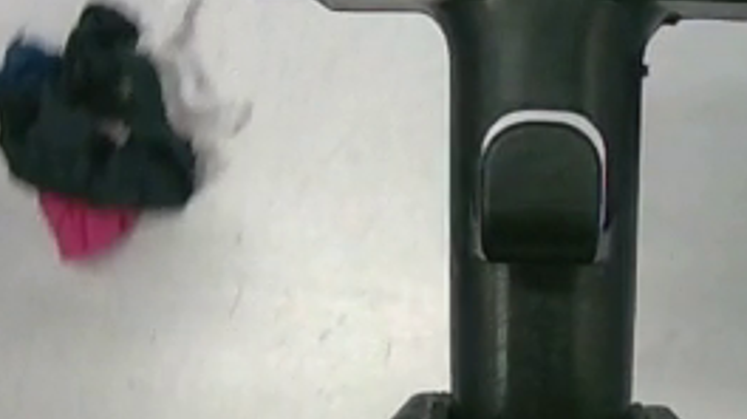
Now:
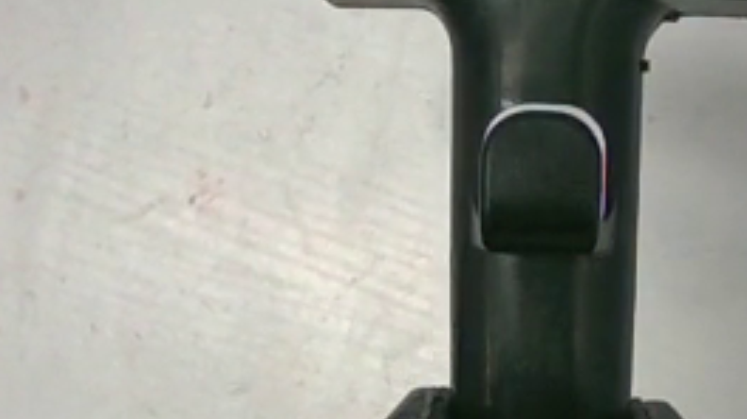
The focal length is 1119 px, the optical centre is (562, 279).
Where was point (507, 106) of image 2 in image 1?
moved
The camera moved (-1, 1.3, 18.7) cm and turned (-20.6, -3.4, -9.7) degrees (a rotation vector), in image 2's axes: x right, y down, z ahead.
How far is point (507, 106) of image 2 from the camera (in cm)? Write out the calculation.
Same point in image 1: it moved, so can't triangulate
Depth ≈ 12.3 cm
